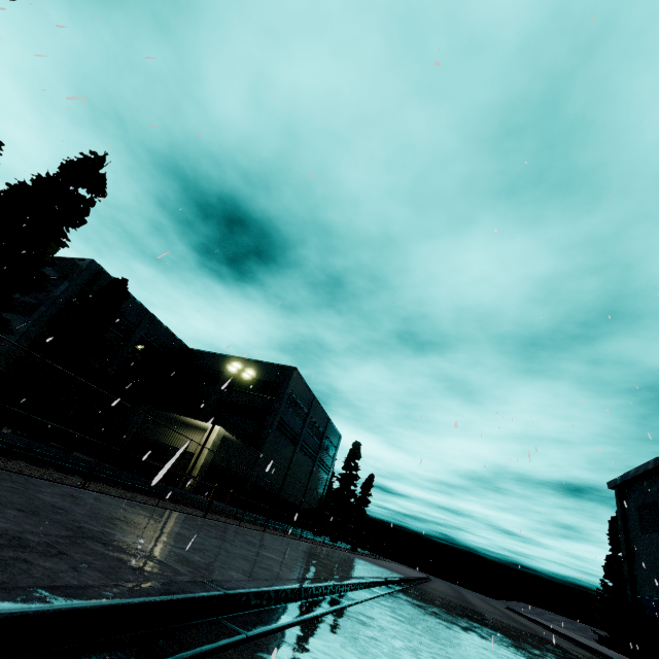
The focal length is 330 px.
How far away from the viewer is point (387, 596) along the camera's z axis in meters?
11.1

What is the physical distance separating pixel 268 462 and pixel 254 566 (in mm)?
31410

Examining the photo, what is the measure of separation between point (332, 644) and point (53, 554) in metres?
3.49

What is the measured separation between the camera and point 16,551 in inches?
104

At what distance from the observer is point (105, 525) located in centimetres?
468

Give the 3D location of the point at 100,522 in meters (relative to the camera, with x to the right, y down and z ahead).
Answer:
(-3.30, 2.78, 4.75)

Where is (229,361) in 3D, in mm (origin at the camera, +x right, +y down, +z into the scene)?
(-12530, 4048, 41125)

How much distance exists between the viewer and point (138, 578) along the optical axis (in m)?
3.07

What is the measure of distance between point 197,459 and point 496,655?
21190 mm

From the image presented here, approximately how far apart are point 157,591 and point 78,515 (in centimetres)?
283

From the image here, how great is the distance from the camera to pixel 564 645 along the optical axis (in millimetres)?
19359

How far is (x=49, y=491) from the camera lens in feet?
18.5

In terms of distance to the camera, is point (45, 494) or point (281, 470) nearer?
point (45, 494)

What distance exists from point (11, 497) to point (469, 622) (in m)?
15.4

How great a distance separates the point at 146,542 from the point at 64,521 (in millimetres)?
1082

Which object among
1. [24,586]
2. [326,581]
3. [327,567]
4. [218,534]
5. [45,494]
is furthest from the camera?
[327,567]

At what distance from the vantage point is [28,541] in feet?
9.72

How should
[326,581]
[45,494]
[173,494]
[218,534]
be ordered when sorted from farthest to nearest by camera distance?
[173,494] > [218,534] > [326,581] > [45,494]

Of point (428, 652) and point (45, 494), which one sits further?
point (428, 652)

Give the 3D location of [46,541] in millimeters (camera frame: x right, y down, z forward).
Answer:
(-2696, 2018, 3143)

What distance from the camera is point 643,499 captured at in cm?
3338

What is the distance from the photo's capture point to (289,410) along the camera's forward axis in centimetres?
3831

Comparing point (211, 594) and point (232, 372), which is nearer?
point (211, 594)
